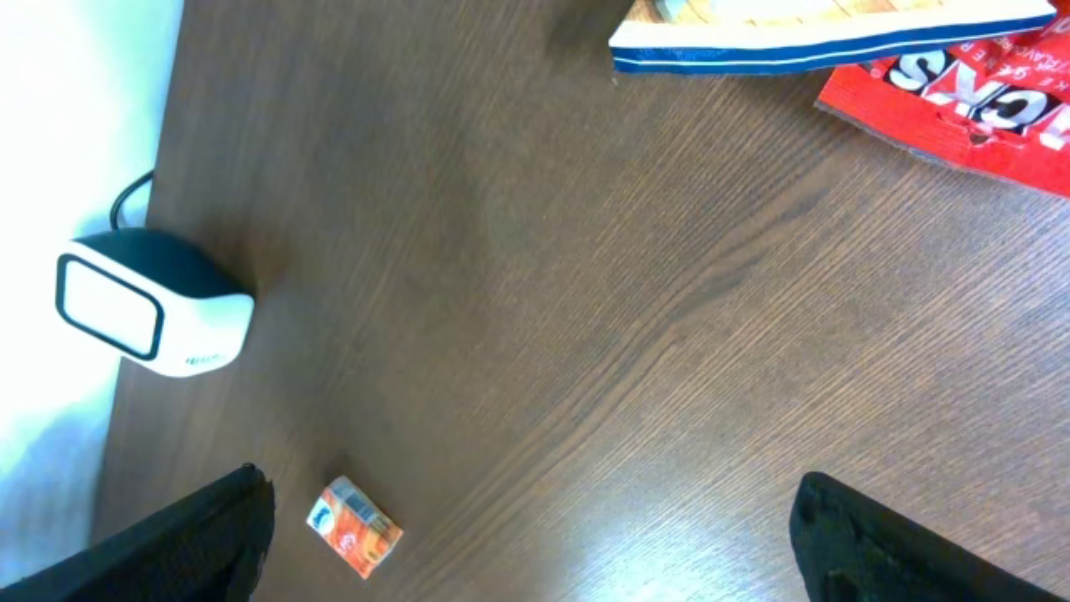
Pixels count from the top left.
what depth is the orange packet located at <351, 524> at Around 46.6 cm.
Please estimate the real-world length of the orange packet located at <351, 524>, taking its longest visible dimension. Around 7.9 cm.
